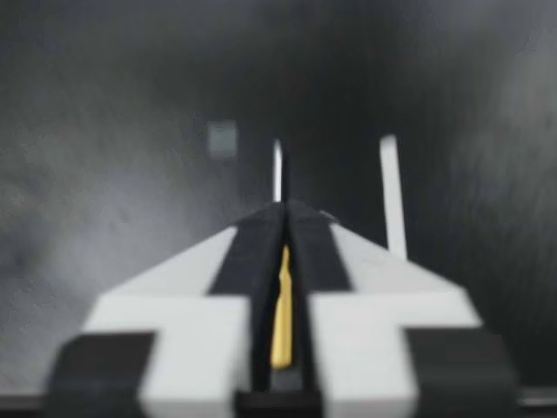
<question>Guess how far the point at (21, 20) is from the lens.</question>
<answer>About 445 millimeters</answer>
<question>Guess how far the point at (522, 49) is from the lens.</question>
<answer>About 364 millimeters</answer>
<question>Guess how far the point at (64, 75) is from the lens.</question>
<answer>About 412 millimeters</answer>
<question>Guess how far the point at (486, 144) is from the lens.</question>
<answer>About 342 millimeters</answer>
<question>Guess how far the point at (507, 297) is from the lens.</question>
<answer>About 305 millimeters</answer>
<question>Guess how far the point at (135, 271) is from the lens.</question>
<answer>About 341 millimeters</answer>
